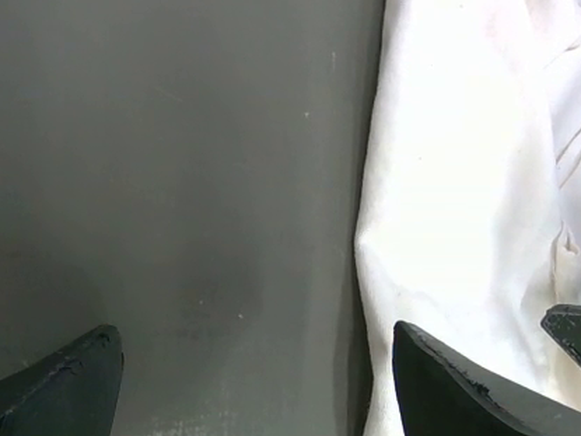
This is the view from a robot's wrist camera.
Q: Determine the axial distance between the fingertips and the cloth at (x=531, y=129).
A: About 9.6 centimetres along the axis.
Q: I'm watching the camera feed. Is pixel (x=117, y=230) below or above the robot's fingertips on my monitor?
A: In the image, pixel (x=117, y=230) is above the robot's fingertips.
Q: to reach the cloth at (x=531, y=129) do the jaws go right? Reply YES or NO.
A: YES.
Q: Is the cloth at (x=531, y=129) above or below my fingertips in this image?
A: The cloth at (x=531, y=129) appears above the fingertips in the image.
